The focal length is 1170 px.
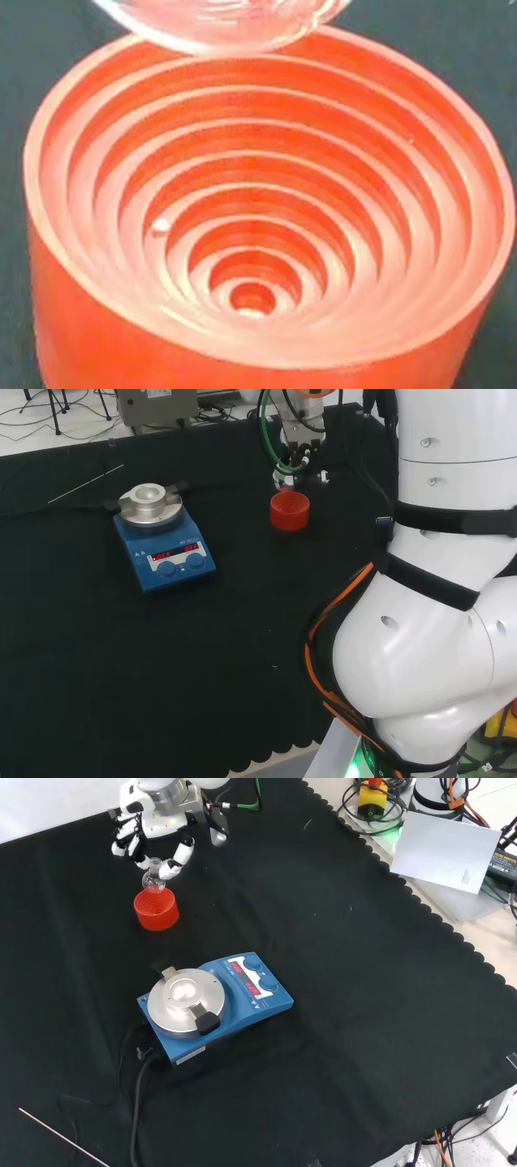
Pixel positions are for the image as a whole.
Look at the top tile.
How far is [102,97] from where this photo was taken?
244mm

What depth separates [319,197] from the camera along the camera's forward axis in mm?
266

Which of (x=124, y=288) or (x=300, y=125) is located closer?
(x=124, y=288)

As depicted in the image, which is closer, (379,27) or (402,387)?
(402,387)

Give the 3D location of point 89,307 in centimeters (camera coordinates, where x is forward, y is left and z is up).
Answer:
(21.0, 3.0, -2.0)

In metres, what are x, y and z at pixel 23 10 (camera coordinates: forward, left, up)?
(0.332, 0.065, 0.050)

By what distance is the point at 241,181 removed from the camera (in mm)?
264

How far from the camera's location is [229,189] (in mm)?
263

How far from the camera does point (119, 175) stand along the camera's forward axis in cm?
24.5

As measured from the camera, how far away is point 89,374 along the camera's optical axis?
222mm

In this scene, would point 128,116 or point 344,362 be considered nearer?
point 344,362

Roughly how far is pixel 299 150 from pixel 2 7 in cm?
11.2

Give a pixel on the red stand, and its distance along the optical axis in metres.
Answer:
(265, 289), 0.267 metres

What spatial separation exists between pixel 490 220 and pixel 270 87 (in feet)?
0.192

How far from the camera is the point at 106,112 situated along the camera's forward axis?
0.245m

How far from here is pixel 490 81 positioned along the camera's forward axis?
33.9 cm

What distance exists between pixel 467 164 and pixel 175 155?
0.063 m

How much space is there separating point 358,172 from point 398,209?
14 mm
